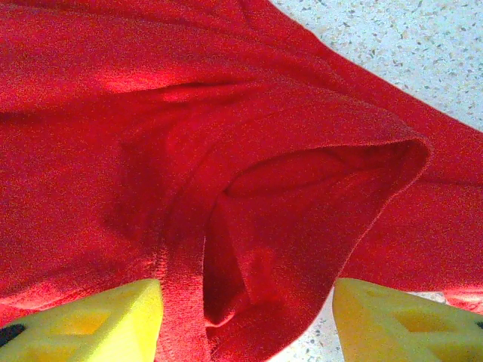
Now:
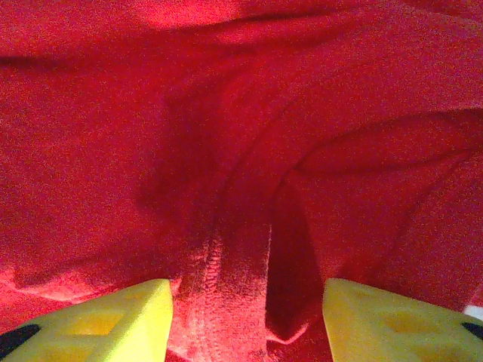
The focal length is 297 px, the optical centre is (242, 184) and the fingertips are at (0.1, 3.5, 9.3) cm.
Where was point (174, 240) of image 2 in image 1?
[130, 250]
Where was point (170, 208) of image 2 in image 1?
[127, 225]
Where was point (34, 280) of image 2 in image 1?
[9, 291]
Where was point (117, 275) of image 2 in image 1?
[80, 282]
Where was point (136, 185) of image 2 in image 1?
[99, 208]
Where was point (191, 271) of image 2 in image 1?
[143, 274]
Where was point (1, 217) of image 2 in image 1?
out of view
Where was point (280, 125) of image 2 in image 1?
[210, 158]
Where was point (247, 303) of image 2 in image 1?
[188, 296]
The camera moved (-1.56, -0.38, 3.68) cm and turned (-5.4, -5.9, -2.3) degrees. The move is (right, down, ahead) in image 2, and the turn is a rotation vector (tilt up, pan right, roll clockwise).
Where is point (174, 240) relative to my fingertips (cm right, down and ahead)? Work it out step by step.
Same point in image 1: (130, 250)
Lens distortion: small
Corrected for the turn = (130, 250) rotated by (5.4, 5.9, 2.3) degrees = (163, 216)
Shift in y = 216 - 240 = -24 px
Pixels from centre = 216 - 184 = 32 px
Depth = (focal length · move down - pixels from centre · move ahead) / shift = (297 · (-0.38) - 32 · 3.68) / (-24) = (-112.86 - 117.76) / (-24) = -230.62 / (-24) = 9.6 cm
Right of the camera = (x - centre x) · depth / focal length = (174 - 242) · 9.6 / 297 = -2.2 cm
Down from the camera = (y - centre y) · depth / focal length = (240 - 184) · 9.6 / 297 = 1.8 cm
From the fingertips = (right, down, depth) - fingertips = (-2.2, 1.8, 9.6) - (0.1, 3.5, 9.3) = (-2.3, -1.7, 0.3) cm
Between the fingers? maybe
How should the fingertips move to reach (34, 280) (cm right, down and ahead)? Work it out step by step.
Same point in image 1: (9, 291)
Lens distortion: small
Corrected for the turn = (9, 291) rotated by (5.4, 5.9, 2.3) degrees = (57, 246)
Shift in y = 246 - 280 = -34 px
Pixels from centre = 246 - 184 = 62 px
Depth = (focal length · move down - pixels from centre · move ahead) / shift = (297 · (-0.38) - 62 · 3.68) / (-34) = (-112.86 - 228.16) / (-34) = -341.02 / (-34) = 10.0 cm
Right of the camera = (x - centre x) · depth / focal length = (34 - 242) · 10.0 / 297 = -7.0 cm
Down from the camera = (y - centre y) · depth / focal length = (280 - 184) · 10.0 / 297 = 3.2 cm
From the fingertips = (right, down, depth) - fingertips = (-7.0, 3.2, 10.0) - (0.1, 3.5, 9.3) = (-7.1, -0.3, 0.7) cm
Between the fingers? no
